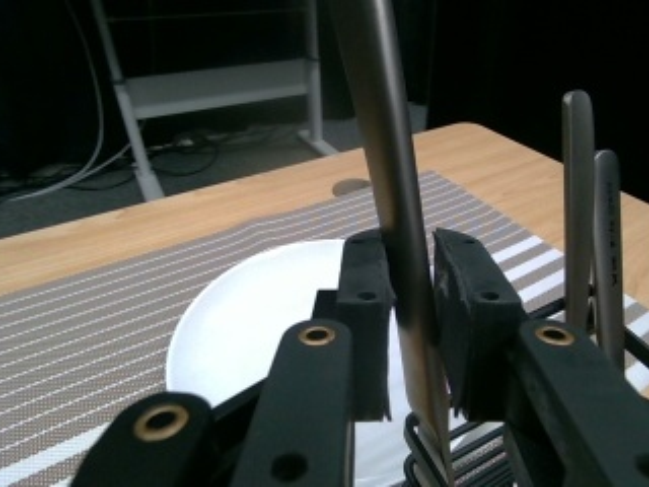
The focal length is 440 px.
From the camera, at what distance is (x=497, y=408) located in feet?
0.252

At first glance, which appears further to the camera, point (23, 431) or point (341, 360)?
point (23, 431)

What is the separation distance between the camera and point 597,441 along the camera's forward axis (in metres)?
0.047

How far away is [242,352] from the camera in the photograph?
29.1 centimetres

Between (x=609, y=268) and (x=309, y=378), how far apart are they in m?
0.080

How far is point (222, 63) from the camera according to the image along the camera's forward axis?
6.074 feet

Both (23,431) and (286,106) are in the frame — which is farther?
(286,106)

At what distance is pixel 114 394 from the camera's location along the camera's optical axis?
0.901 feet

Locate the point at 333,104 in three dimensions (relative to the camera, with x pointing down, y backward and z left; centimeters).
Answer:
(-70.1, -222.7, -5.0)

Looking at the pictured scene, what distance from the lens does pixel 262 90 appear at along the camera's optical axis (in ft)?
5.808

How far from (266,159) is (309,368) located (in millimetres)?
1898

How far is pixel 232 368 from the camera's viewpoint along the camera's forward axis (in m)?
0.280

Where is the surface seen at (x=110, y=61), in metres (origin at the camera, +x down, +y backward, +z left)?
(-0.591, -1.495, 0.691)

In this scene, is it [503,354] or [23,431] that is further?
[23,431]

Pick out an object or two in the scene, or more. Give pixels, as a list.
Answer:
- steel utensil handle [388,153]

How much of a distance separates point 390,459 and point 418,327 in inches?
6.26

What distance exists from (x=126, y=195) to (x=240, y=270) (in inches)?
59.29

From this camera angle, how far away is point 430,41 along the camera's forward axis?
1.328 m
